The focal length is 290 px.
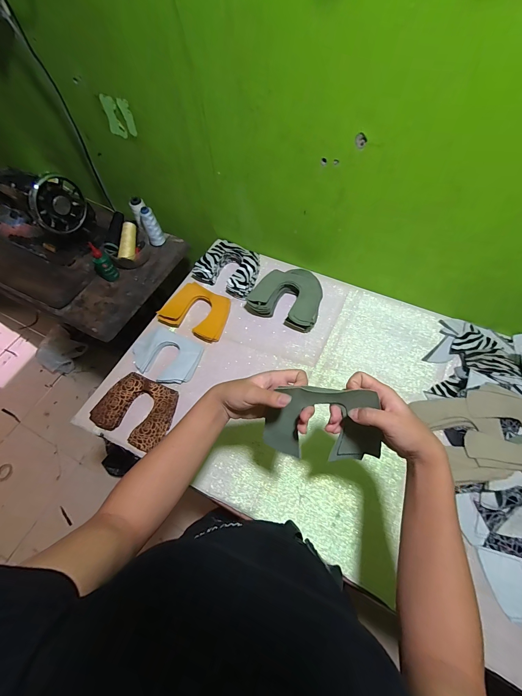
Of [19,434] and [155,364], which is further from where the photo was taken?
[19,434]

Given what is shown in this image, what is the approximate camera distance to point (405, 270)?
669 millimetres

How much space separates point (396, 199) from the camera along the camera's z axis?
22.18 inches

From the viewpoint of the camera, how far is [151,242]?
0.89m

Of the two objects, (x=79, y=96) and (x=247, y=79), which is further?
(x=79, y=96)

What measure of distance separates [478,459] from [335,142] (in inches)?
24.85

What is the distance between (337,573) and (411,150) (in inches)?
26.09

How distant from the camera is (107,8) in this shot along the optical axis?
1.836 feet

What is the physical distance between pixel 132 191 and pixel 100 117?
18.8 centimetres

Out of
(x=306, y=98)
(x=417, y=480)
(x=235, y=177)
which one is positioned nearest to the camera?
(x=417, y=480)

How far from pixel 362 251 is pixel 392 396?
459mm

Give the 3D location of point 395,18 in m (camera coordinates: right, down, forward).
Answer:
(0.175, -0.430, 0.385)

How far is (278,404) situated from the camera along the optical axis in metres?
0.34

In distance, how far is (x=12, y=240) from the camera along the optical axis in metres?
0.88

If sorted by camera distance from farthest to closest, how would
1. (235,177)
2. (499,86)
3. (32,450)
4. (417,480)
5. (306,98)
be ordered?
(32,450)
(235,177)
(306,98)
(499,86)
(417,480)

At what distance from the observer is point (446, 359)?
2.180 ft

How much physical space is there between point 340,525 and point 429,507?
0.864 feet

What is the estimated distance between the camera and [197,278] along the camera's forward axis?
31.23 inches

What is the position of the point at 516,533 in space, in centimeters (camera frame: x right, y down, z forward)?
(42.6, 31.0, 49.2)

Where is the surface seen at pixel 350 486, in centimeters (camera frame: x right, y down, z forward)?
(17.0, 26.3, 55.9)

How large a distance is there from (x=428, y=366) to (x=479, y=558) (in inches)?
13.93

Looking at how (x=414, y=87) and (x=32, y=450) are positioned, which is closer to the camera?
(x=414, y=87)

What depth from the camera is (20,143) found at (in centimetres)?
112.4
